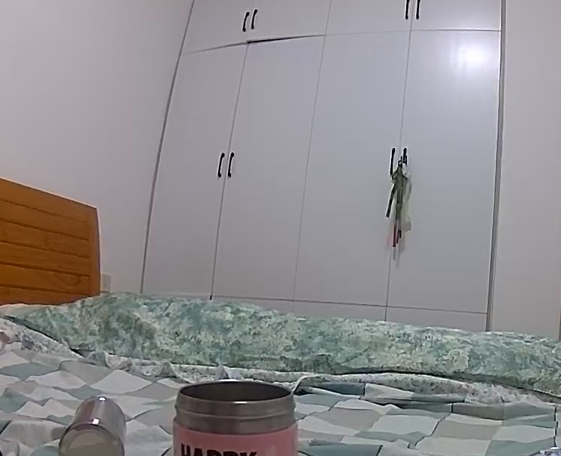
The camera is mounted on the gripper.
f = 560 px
The depth of point column 526, row 135 is 8 ft.
Measured from the camera, point column 292, row 298 sits behind point column 414, row 356 by 5 ft.
The range from the camera to point column 514, row 322 is 7 ft.
The scene depth at point column 396, row 343 is 4 ft.
From where the picture was taken, point column 371, row 265 is about 8 ft away.
The photo places point column 251, row 240 at a depth of 9 ft.
